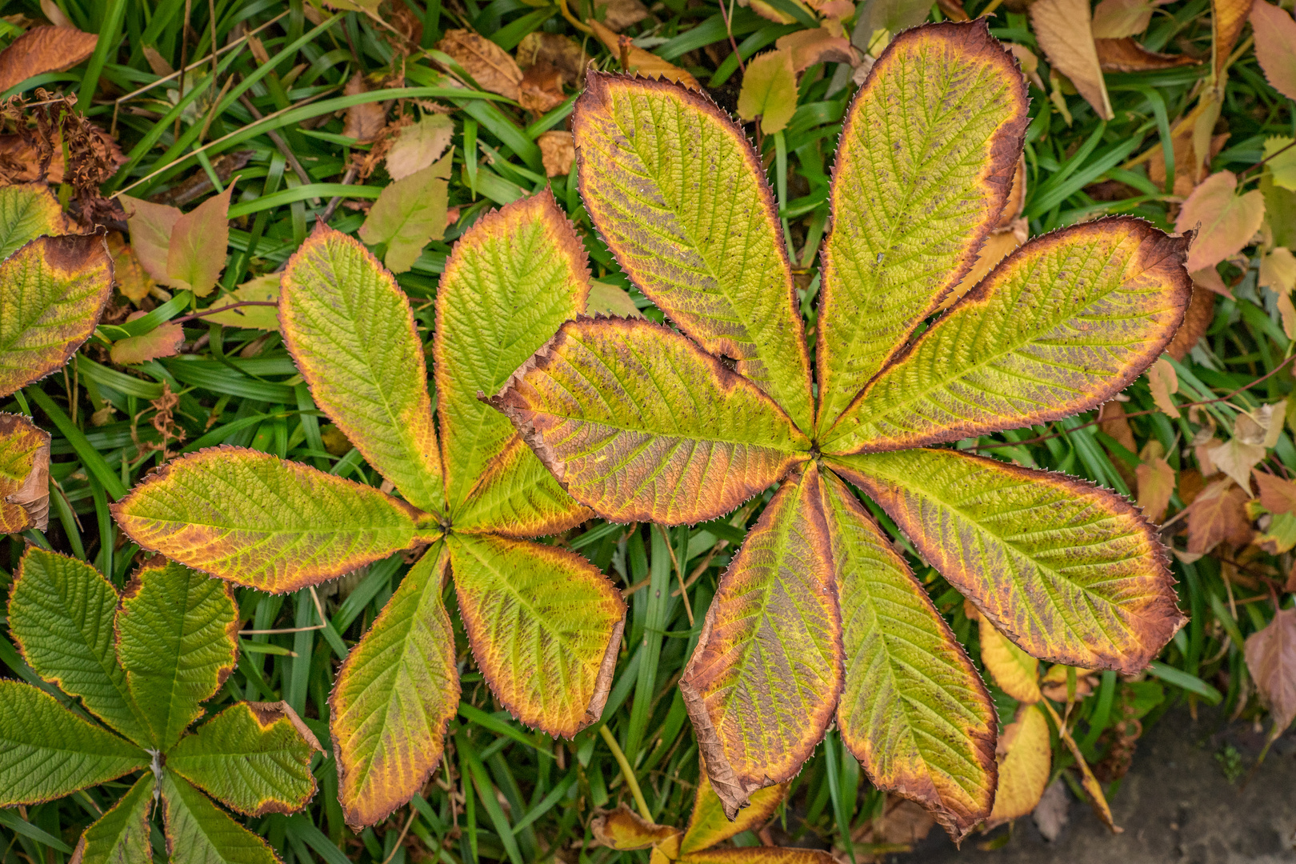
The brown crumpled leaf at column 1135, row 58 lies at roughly forty-seven centimetres from the camera.
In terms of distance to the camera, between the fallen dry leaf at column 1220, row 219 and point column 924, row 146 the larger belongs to the fallen dry leaf at column 1220, row 219.
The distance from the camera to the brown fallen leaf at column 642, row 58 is forty-four centimetres.
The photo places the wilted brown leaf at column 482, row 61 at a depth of forty-five centimetres.
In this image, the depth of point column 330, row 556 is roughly thirty-six centimetres.
